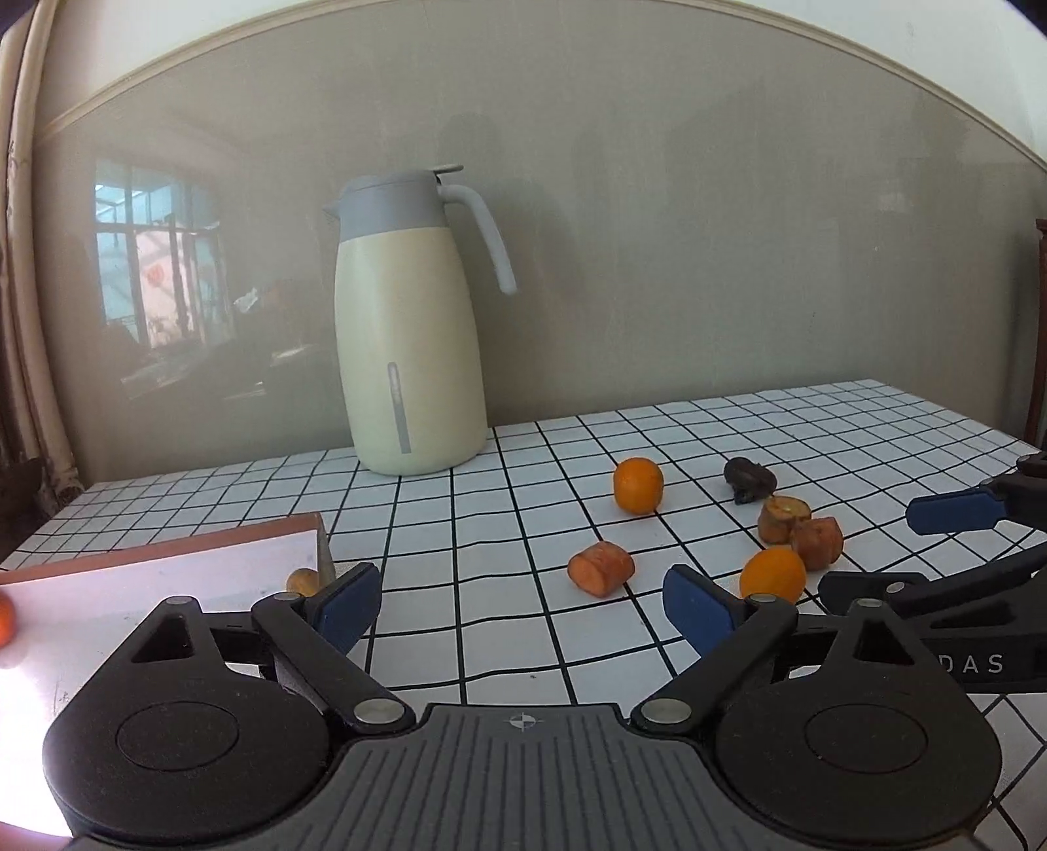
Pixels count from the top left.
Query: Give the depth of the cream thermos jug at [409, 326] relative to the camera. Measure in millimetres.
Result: 393mm
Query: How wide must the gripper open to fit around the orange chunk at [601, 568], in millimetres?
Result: 33mm
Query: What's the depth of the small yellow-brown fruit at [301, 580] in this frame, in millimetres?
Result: 246mm
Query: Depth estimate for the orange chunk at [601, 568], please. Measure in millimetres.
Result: 246mm
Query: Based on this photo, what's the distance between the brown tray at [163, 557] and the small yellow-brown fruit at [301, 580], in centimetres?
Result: 10.6cm
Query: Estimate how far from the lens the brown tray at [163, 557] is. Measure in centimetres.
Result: 24.5cm
